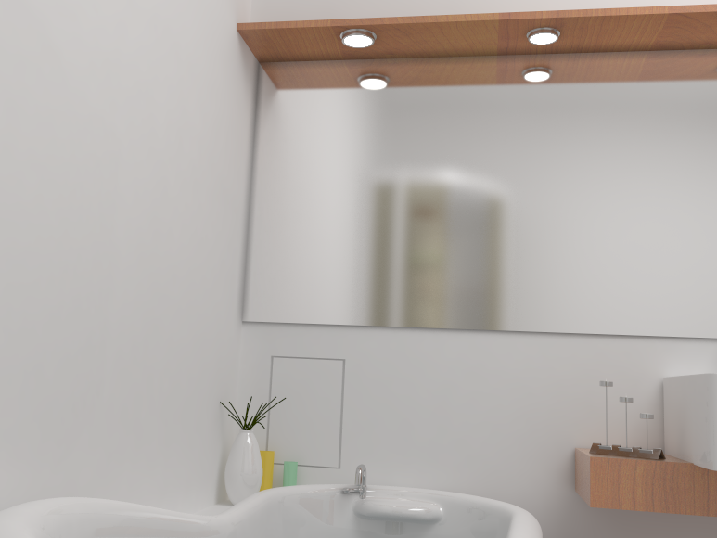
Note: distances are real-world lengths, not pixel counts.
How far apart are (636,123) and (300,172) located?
1.06m

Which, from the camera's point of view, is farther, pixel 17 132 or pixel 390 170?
pixel 390 170

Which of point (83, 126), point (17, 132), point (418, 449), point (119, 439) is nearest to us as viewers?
point (17, 132)

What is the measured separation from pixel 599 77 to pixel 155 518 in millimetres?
1891

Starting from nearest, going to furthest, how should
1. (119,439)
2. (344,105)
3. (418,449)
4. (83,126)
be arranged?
(83,126)
(119,439)
(418,449)
(344,105)

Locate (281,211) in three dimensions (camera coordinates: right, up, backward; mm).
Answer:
(-253, 191, -2690)

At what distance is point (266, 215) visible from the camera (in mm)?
2694

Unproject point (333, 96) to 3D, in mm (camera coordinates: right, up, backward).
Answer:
(-84, 576, -2721)

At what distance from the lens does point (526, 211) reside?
257cm

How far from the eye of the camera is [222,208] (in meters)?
2.42

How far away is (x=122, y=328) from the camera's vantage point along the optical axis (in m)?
1.77

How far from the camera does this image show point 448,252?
8.49 feet

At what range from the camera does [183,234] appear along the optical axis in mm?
2114

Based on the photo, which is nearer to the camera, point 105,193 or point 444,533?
point 105,193

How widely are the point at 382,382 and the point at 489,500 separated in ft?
1.62

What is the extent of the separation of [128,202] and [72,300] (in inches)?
12.3

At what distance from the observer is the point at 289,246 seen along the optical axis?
2668mm

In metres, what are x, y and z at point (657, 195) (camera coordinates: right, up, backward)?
(0.90, 0.22, -2.52)

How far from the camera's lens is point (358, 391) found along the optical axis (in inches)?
101

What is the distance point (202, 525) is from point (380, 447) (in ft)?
3.27

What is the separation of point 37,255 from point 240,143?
49.1 inches

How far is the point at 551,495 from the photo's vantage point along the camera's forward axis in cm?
245
